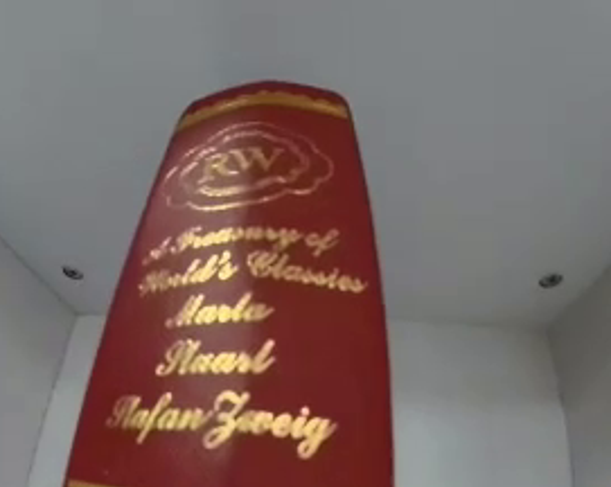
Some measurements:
Query: The spot at [172, 68] further away than the spot at [23, 249]?
Result: No.
Query: How far from the camera would you say the spot at [145, 68] is? No need to be exact.
Result: 5 inches.
Query: The spot at [23, 249] and the spot at [400, 102]: distance? No need to be exact.
Result: 9 inches.
Query: distance between the spot at [172, 68] and the spot at [57, 206]? No need to be exact.
Result: 4 inches.
Query: Is it more than 4 inches from the camera to the spot at [57, 206]?
Result: Yes.
Query: Estimate the distance from the camera to the spot at [400, 102]. No need to be exact.
Result: 5 inches.
Query: How far off is the spot at [10, 129] from whoever took this picture? No need to be exact.
Result: 5 inches.
